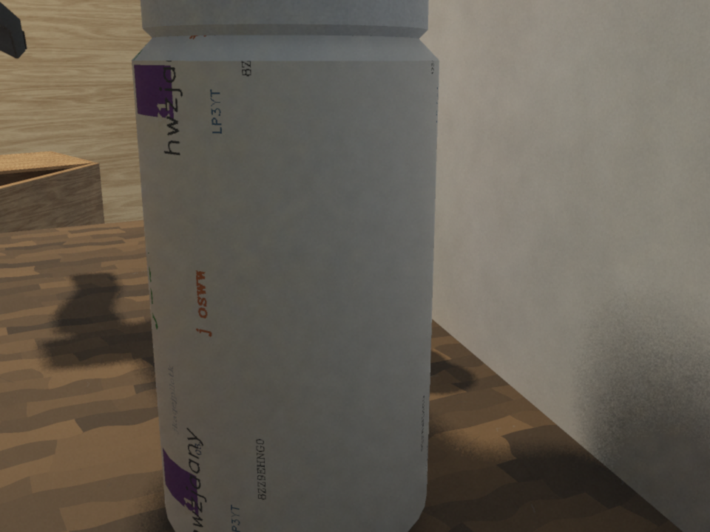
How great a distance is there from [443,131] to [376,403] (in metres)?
0.19

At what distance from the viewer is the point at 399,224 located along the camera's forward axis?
167 millimetres

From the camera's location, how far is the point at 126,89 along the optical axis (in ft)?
11.54

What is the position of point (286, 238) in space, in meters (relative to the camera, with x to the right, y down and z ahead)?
(-0.014, -0.006, 0.157)

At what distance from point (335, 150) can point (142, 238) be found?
406mm

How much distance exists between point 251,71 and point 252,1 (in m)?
0.01

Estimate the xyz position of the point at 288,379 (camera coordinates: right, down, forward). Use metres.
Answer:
(-0.015, 0.025, 0.165)

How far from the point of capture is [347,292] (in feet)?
0.53

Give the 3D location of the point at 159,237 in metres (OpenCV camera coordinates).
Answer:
(-0.044, -0.006, 0.170)

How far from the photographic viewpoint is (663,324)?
20.4 centimetres

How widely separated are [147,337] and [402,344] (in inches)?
7.83

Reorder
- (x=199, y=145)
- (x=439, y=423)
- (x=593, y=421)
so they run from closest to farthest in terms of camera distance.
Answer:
(x=199, y=145) → (x=593, y=421) → (x=439, y=423)

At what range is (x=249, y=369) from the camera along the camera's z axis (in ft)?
0.54

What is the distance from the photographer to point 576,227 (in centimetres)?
24.1

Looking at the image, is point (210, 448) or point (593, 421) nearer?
point (210, 448)

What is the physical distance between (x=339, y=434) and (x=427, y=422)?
0.04 m

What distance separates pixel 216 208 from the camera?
0.516ft

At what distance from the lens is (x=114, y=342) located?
33.8cm

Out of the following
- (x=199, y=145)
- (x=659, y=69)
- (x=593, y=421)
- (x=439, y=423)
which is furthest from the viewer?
(x=439, y=423)

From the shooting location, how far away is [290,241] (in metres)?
0.16

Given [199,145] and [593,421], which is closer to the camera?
[199,145]

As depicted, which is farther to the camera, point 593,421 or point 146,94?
point 593,421

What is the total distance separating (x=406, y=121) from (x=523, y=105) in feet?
0.39
